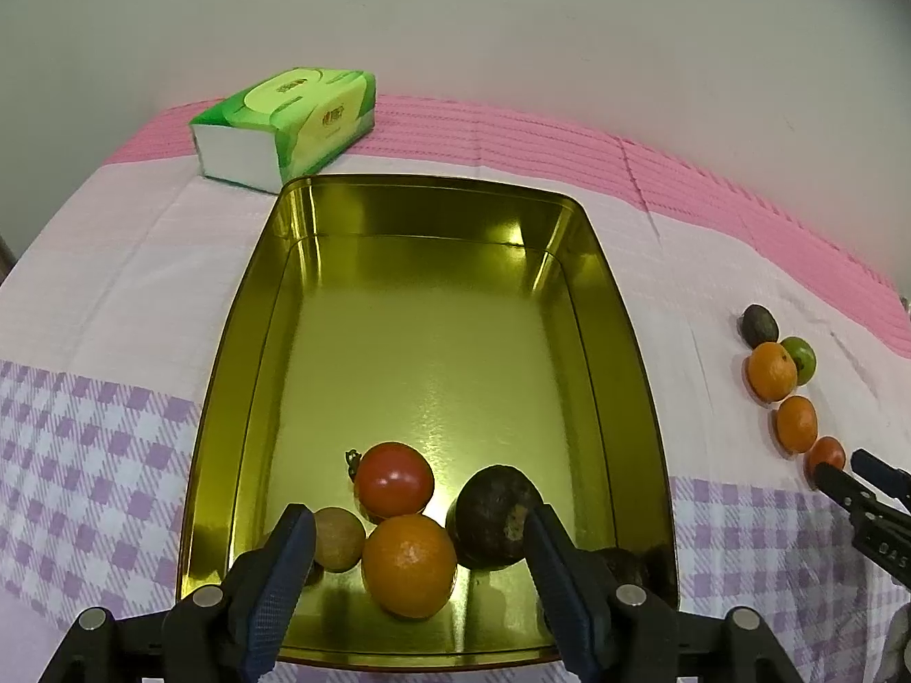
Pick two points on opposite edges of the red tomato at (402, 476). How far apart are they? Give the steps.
Actual size ~ 3.1 cm
Endpoints: (355, 491), (431, 468)
Apparent size = sqrt((431 - 355)**2 + (491 - 468)**2) = 79 px
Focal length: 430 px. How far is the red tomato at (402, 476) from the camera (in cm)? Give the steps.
Depth = focal length * actual size / apparent size = 430 * 3.1 / 79 = 16.9 cm
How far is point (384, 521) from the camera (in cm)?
15.2
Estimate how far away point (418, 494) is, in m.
0.163
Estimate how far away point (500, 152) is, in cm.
32.9
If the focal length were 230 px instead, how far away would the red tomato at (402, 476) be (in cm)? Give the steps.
Depth = focal length * actual size / apparent size = 230 * 3.1 / 79 = 9.0 cm
